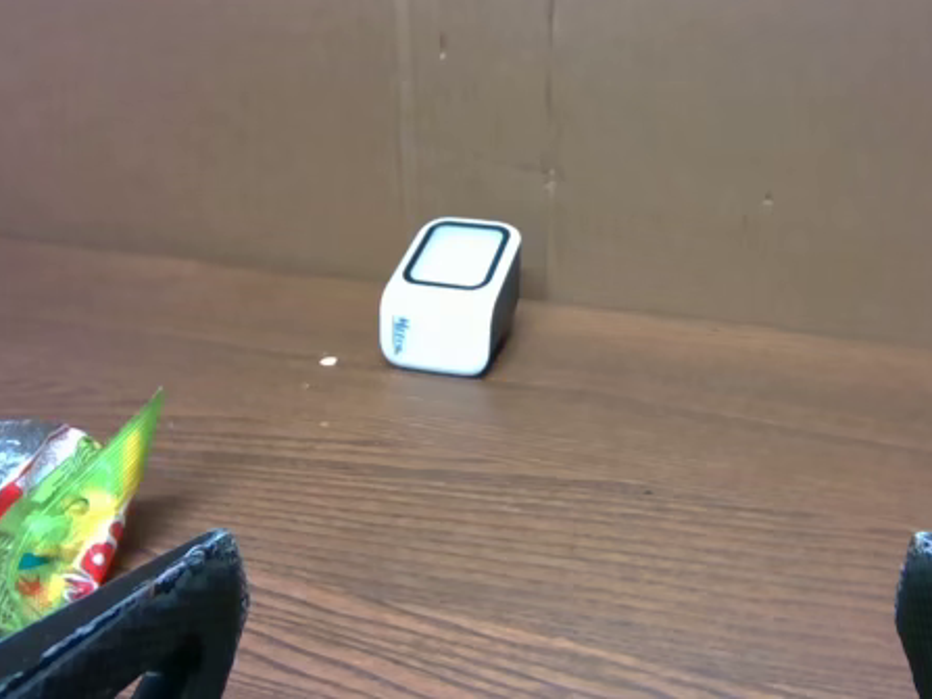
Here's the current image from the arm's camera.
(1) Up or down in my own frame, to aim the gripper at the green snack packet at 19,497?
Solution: down
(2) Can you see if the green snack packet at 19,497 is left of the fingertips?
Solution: yes
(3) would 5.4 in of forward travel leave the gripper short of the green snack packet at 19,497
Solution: yes
